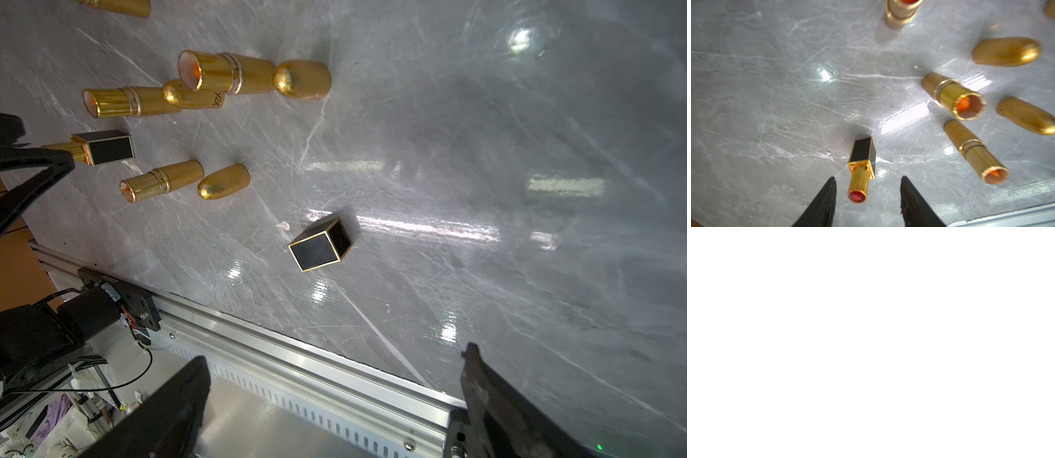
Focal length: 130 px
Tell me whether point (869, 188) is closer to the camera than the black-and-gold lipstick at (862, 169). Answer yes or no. no
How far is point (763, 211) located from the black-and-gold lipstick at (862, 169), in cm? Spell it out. twenty-six centimetres
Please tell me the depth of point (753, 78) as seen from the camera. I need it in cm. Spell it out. fourteen centimetres
